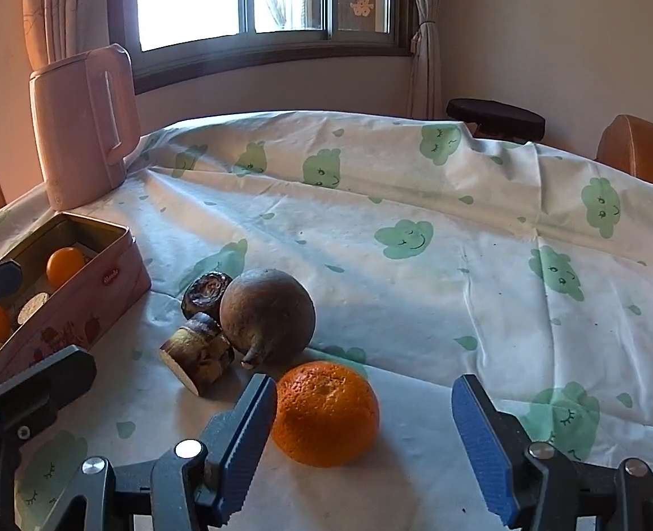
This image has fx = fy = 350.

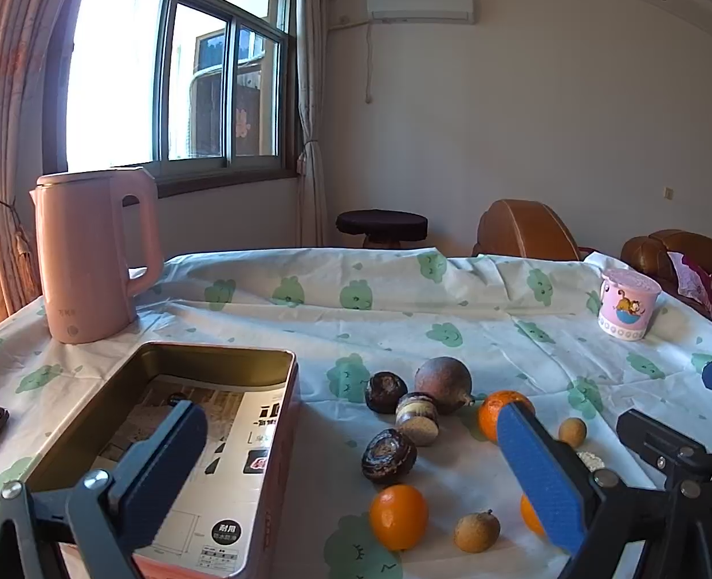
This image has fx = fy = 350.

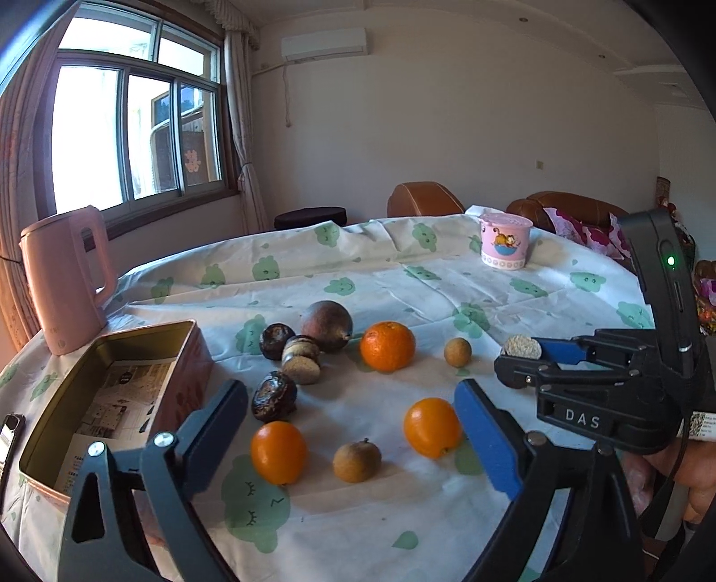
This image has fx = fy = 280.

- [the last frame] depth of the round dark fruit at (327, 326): 0.23 m
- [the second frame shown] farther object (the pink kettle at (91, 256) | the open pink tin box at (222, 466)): the pink kettle
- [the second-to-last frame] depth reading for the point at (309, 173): 2.33 m
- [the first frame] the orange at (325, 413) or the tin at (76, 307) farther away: the tin
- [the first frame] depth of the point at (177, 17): 1.01 m
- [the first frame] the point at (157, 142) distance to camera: 0.45 m
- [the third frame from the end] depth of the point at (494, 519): 0.10 m
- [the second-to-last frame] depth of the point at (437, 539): 0.17 m
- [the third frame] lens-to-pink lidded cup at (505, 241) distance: 0.39 m
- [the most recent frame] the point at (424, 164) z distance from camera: 2.22 m
